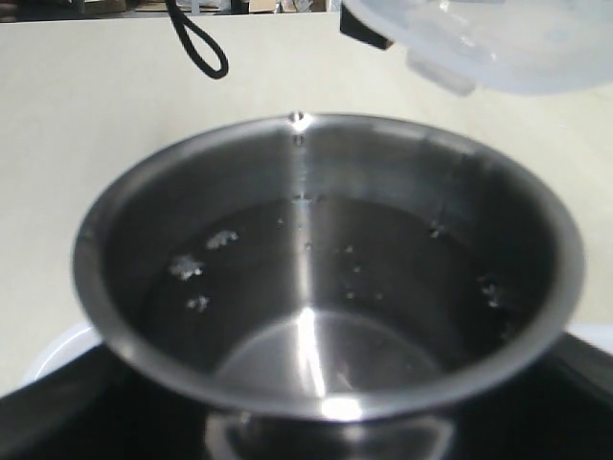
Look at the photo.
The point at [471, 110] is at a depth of 0.341 m.
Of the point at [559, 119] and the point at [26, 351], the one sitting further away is the point at [559, 119].
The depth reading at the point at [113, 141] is 0.298 m.
